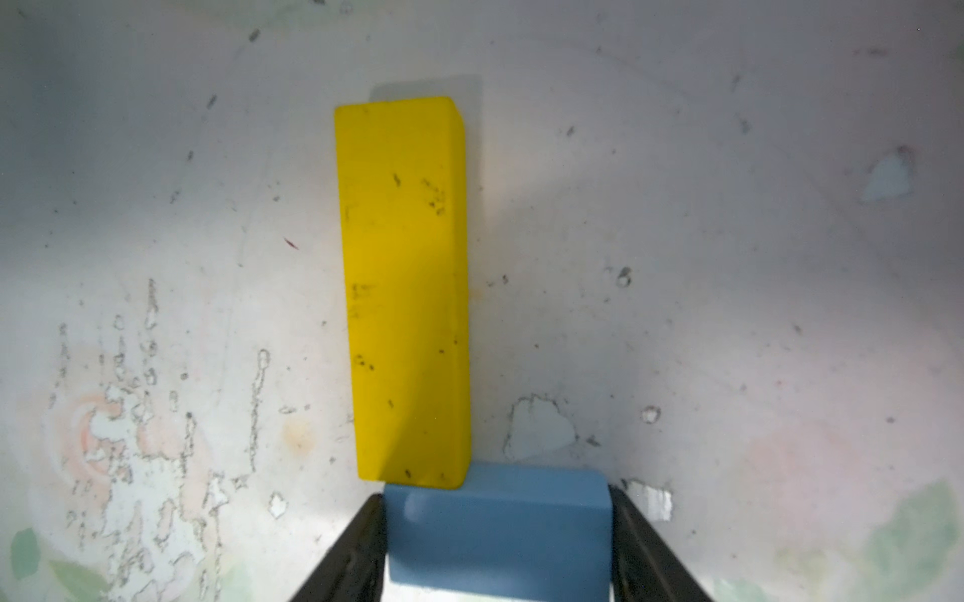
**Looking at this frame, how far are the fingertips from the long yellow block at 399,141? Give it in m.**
Around 0.09 m to the long yellow block at 399,141.

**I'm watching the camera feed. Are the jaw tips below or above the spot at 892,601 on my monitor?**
The jaw tips appear above the spot at 892,601 in the picture.

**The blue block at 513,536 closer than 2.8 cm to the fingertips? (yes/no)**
Yes.

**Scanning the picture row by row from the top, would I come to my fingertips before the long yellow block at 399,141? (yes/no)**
No.

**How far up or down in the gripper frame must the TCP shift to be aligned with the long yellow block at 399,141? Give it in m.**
The up/down offset of the long yellow block at 399,141 from the tool axis, in the end effector's frame, is 0.09 m up.

